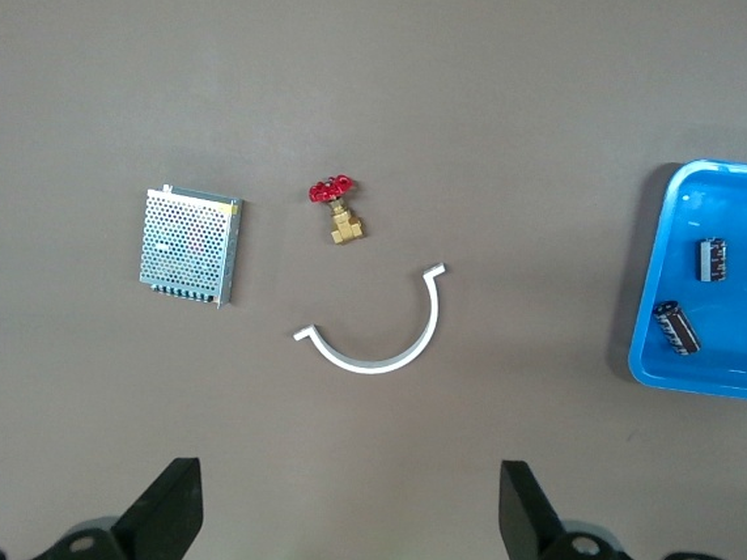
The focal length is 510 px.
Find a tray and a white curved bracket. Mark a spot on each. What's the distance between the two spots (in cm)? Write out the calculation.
Tray: pixel (742, 204), depth ≈ 58.2 cm
White curved bracket: pixel (368, 368), depth ≈ 61.9 cm
Offset in the image plane ≈ 47.5 cm
Depth offset = 61.9 - 58.2 = 3.7 cm
Straight-line distance = sqrt(offset in the image plane^2 + depth offset^2) = sqrt(47.5^2 + 3.7^2) = 47.6 cm
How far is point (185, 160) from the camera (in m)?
0.604
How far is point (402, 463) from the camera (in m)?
0.666
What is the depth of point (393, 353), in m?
0.638
